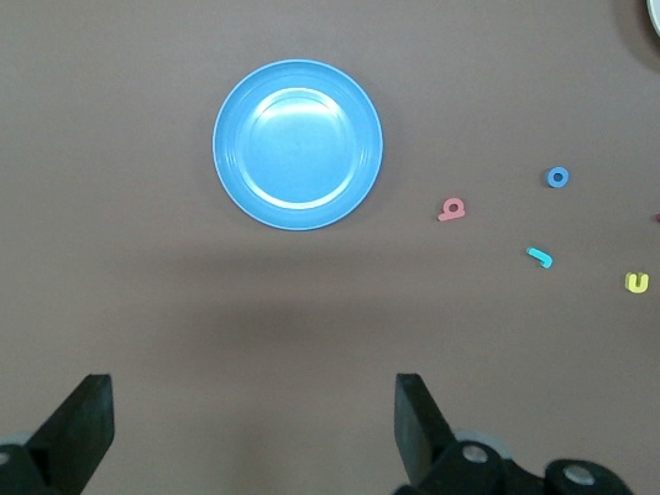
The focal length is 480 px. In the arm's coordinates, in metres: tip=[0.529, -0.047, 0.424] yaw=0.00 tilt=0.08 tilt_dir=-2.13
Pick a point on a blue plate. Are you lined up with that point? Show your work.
Blue plate: at (297, 133)
Going straight down, the gripper lands at: (292, 199)
Gap right in the image ≈ 0.007 m
Gap up in the image ≈ 0.080 m
Image right, in the arm's axes = (cos(yaw), sin(yaw)) = (cos(0.00), sin(0.00)) = (1.000, 0.000)
Image up, in the arm's axes = (-sin(yaw), cos(yaw)) = (0.000, 1.000)
Move = gap right * image right + gap up * image up = 0.007 * (1.000, 0.000) + 0.080 * (0.000, 1.000) = (0.007, 0.080) m
New position = tip + move = (0.529, -0.047) + (0.007, 0.080) = (0.536, 0.033) m
Length of the move = sqrt(0.007^2 + 0.080^2) = 0.080 m
Lined up (within 0.02 m)? 0.080 >= 0.02, so no
